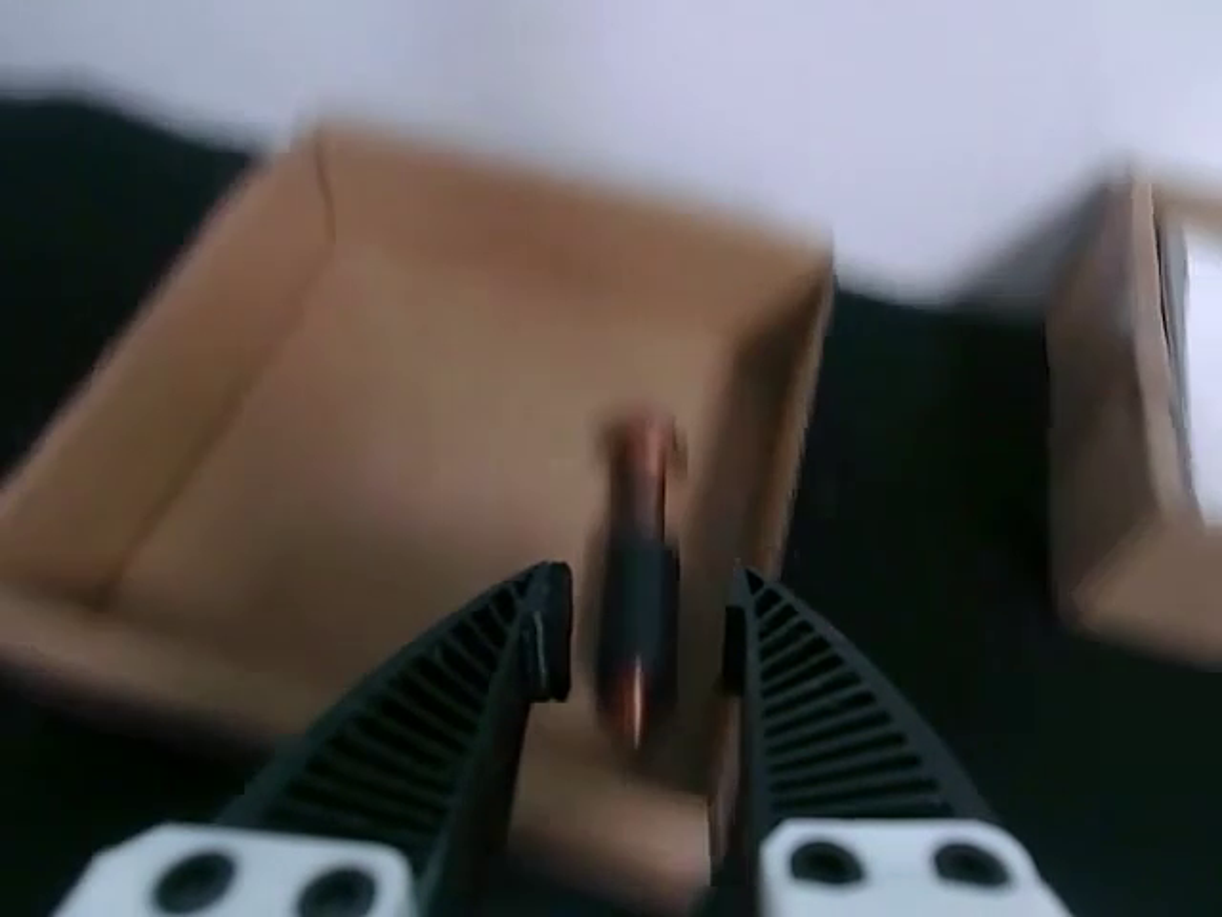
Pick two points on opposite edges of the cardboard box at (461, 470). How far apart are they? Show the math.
Physical size ≈ 15.4 cm
Endpoints: (92, 381), (779, 548)
Apparent size = √((779 − 92)² + (548 − 381)²) = 707 px
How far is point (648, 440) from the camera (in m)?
0.223
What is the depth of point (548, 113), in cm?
25.6
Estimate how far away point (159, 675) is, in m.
0.157
